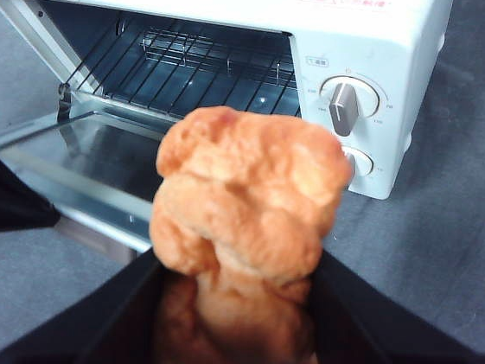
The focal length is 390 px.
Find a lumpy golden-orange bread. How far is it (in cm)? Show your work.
Pixel: (246, 200)
Endpoints: (149, 230), (320, 248)
Size in the image = sqrt((320 - 149)**2 + (248 - 230)**2) = 172 px
Real size ~ 4.2 cm
Distance from the camera = focal length * real size / size in the image = 390 * 4.2 / 172 = 9.5 cm
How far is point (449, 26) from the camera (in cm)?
46.5
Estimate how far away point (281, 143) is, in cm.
9.6
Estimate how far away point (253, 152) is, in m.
0.093
